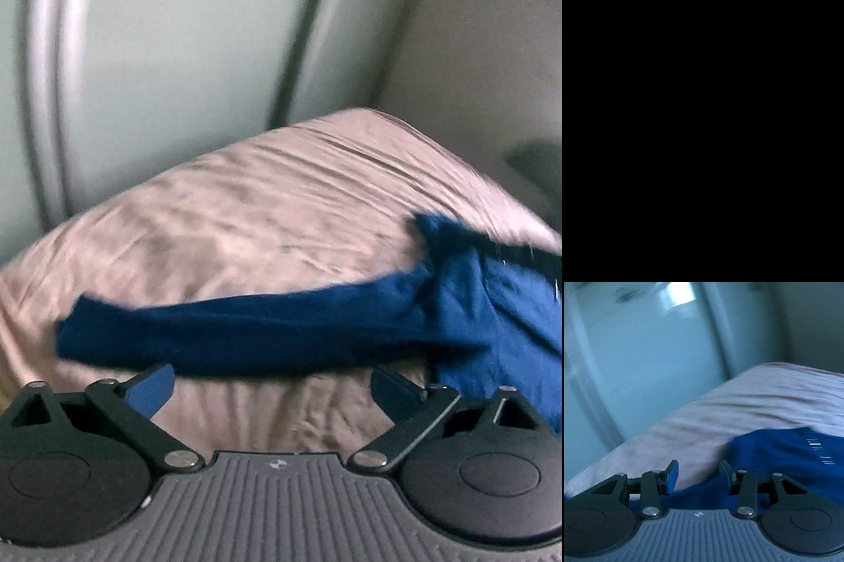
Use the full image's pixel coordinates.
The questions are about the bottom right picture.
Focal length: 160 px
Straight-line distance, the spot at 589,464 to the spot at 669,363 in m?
0.626 m
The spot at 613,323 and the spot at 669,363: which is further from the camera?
The spot at 669,363
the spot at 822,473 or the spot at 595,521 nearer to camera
The spot at 595,521
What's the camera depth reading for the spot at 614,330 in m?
0.530 m
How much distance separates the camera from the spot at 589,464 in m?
0.600 m
